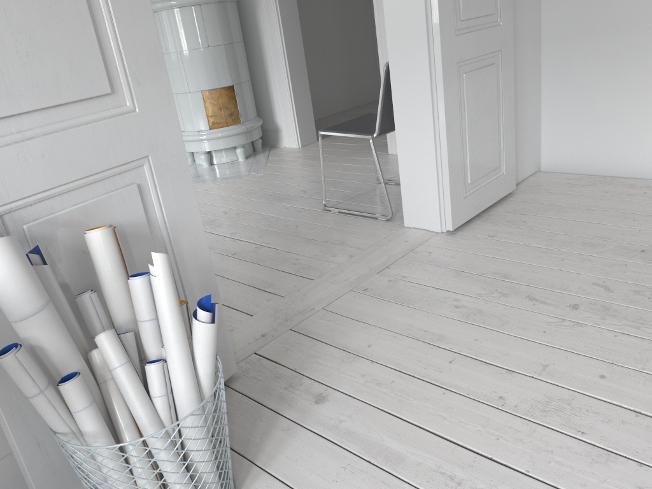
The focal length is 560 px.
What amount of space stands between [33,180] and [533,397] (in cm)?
137

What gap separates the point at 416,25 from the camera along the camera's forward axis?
95.1 inches

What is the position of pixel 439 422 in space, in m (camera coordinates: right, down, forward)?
(0.30, 0.48, 1.51)

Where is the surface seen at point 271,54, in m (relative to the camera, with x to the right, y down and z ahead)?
(-0.46, -1.60, 4.81)

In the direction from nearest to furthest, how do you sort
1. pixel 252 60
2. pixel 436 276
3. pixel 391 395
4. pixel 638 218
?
pixel 391 395
pixel 436 276
pixel 638 218
pixel 252 60

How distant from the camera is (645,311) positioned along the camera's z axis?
1.86 m

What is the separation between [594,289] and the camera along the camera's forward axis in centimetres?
204

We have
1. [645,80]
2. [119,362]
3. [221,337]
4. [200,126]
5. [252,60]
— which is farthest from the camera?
[252,60]

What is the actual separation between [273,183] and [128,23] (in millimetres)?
2644

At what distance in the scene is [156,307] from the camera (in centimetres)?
129

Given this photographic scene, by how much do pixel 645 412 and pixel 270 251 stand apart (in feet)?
5.90

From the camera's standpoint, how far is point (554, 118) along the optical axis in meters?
3.30

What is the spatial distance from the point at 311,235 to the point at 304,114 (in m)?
2.32

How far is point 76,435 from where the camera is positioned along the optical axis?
1.15 m

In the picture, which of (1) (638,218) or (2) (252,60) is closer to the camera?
(1) (638,218)

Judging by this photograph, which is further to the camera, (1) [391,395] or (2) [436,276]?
(2) [436,276]

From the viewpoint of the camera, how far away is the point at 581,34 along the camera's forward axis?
3.03m

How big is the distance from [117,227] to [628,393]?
4.60 ft

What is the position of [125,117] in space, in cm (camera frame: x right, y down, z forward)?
(-49, -31, 139)

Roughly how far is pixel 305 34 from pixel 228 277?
4.09 m

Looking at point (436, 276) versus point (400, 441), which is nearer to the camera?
point (400, 441)

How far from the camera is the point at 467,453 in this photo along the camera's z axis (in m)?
1.39

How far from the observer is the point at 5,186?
1.17 metres
